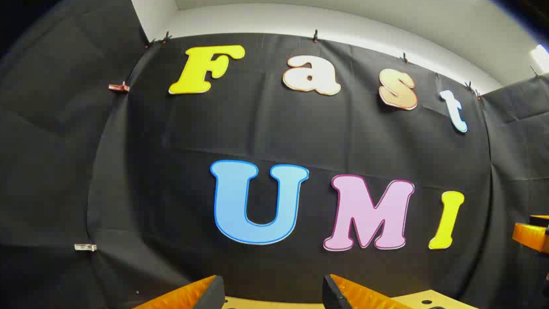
Depth to the spot at pixel (454, 157), please. [mm] Leave out the unit.
688

Range to the spot at pixel (163, 254)? [mm] Leave out the unit.
636

At what distance from the camera does the spot at pixel (110, 246) appear? [mm] Leave out the unit.
547

What's the 3D distance the spot at pixel (110, 246) to the spot at pixel (454, 157)? [mm] Leave out the unit.
1495

Find the depth of the spot at pixel (447, 126). [mm] Leave out the unit.
720

what is distance of the spot at pixel (137, 131) to the camera
[mm] Leave out the unit.
704

From where this photo was taken, how far away is the spot at pixel (113, 165)? [mm] Leave out the unit.
646

